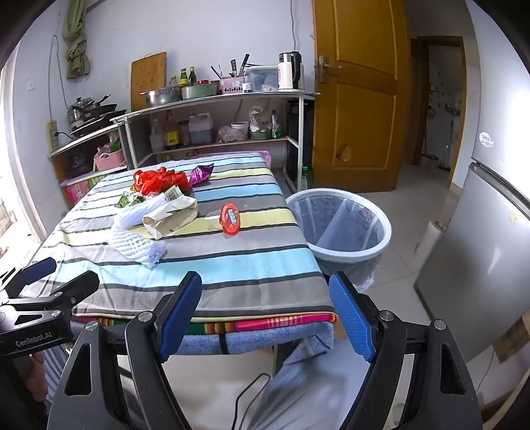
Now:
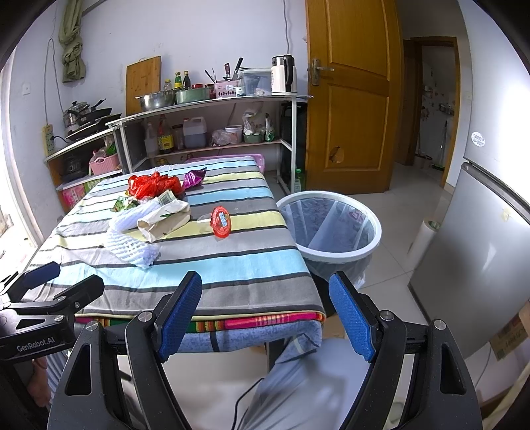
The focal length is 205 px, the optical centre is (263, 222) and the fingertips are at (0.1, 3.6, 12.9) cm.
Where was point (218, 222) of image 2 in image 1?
[227, 219]
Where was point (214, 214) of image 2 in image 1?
[223, 211]
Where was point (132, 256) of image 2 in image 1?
[138, 254]
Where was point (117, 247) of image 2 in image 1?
[122, 244]
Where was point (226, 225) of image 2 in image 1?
[235, 222]
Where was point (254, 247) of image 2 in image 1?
[265, 245]
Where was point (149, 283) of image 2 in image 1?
[156, 282]
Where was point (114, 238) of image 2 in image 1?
[118, 235]
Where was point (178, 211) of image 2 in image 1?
[186, 207]
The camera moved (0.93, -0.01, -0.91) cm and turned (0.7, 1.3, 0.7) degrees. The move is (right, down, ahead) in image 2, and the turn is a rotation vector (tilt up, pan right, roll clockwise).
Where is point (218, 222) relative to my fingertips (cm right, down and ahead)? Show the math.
Same point in image 1: (227, 219)
Lens distortion: small
With the camera's turn undone = (227, 219) rotated by (-0.7, -1.3, -0.7) degrees = (222, 222)
Shift in x = 222 - 218 = 4 px, too small to triangulate
Depth ≈ 29.3 cm
Right of the camera ≈ -6.6 cm
Down from the camera ≈ 0.0 cm
Offset = (right, down, depth) - fingertips = (-6.6, 0.0, 29.3) - (0.1, 3.6, 12.9) = (-6.7, -3.6, 16.4) cm
Would closing now pinch that exact spot? no
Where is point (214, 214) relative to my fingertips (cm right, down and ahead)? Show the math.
Same point in image 1: (223, 211)
Lens distortion: small
With the camera's turn undone = (223, 211) rotated by (-0.7, -1.3, -0.7) degrees = (218, 214)
Shift in x = 218 - 214 = 4 px, too small to triangulate
Depth ≈ 28.4 cm
Right of the camera ≈ -7.1 cm
Down from the camera ≈ -1.1 cm
Offset = (right, down, depth) - fingertips = (-7.1, -1.1, 28.4) - (0.1, 3.6, 12.9) = (-7.2, -4.7, 15.5) cm
Would closing now pinch that exact spot? no
